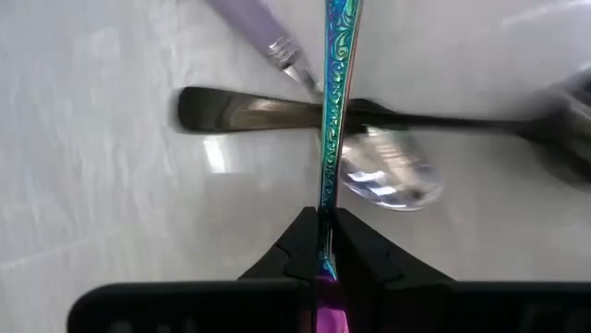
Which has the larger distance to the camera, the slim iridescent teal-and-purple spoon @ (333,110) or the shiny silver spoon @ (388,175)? the shiny silver spoon
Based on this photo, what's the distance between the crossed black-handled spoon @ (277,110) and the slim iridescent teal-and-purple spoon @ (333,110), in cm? roughly 6.5 centimeters
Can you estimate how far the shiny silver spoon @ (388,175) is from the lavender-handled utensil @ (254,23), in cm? roughly 9.9 centimeters
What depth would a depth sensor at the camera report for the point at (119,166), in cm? roughly 14.9 centimeters
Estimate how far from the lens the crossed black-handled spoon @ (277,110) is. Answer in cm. roughly 14.6 centimeters
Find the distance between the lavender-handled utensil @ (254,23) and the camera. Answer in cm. roughly 14.7 centimeters
